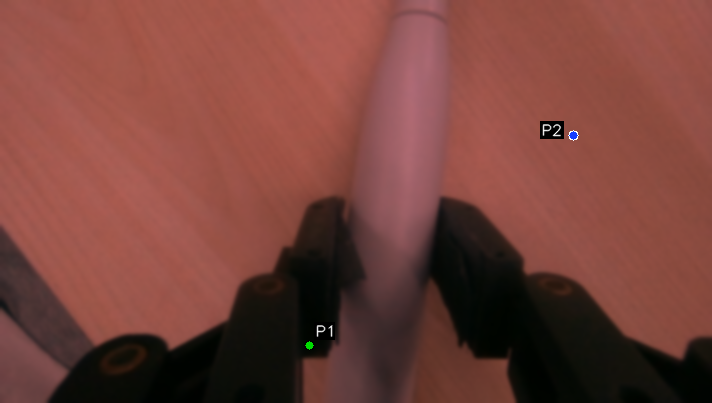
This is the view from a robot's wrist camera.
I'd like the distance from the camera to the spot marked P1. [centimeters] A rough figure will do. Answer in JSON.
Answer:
{"answer_cm": 7}
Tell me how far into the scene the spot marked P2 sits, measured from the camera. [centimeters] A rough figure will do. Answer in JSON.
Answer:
{"answer_cm": 12}
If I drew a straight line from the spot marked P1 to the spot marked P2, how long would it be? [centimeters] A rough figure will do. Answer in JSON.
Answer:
{"answer_cm": 11}
